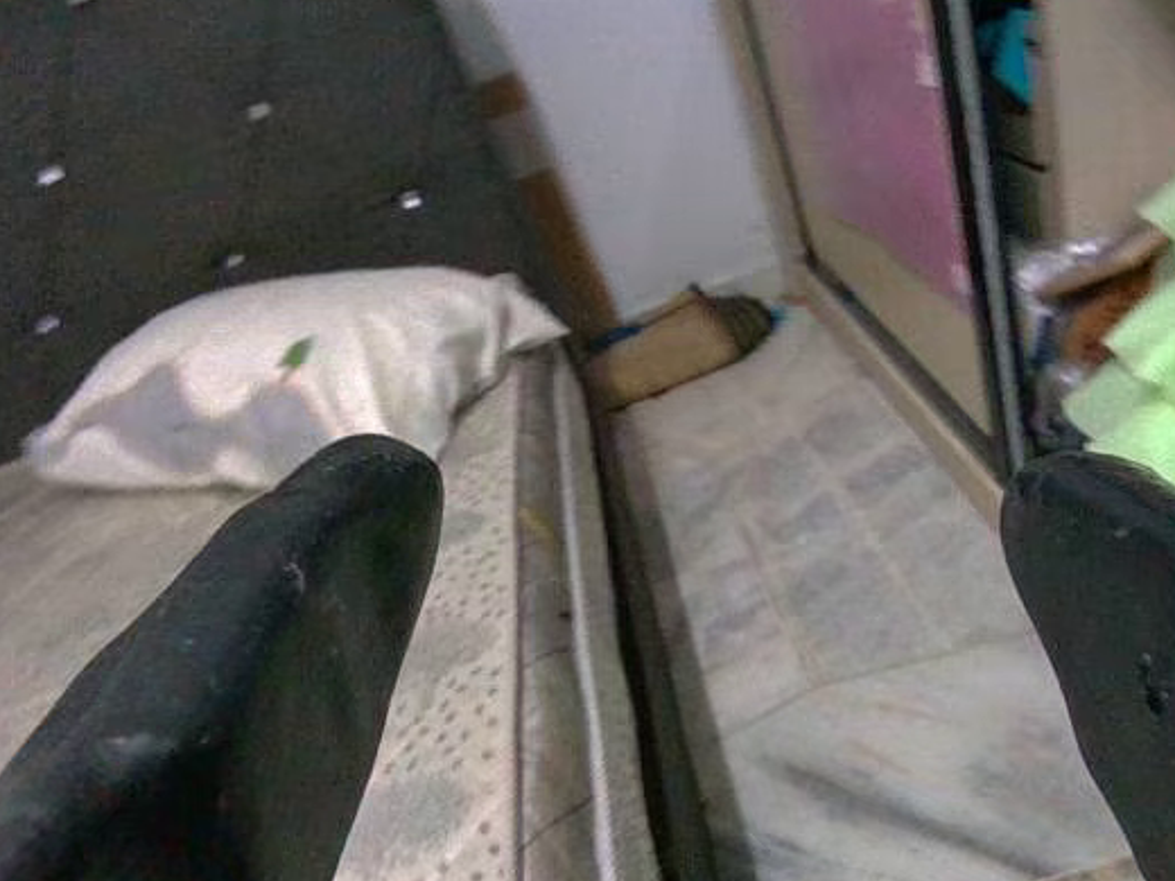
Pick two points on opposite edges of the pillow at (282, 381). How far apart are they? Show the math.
Real size ≈ 59.4 cm
Edge pixels: (41, 427), (563, 328)
Apparent size = sqrt((563 - 41)^2 + (427 - 328)^2) = 531 px
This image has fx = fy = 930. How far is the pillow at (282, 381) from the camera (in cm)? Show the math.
Depth = focal length * real size / apparent size = 930 * 59.4 / 531 = 104.0 cm
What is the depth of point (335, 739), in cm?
7.6
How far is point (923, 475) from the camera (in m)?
1.319
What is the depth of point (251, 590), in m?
0.067
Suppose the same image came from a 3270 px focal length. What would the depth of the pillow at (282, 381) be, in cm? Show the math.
Depth = focal length * real size / apparent size = 3270 * 59.4 / 531 = 365.8 cm
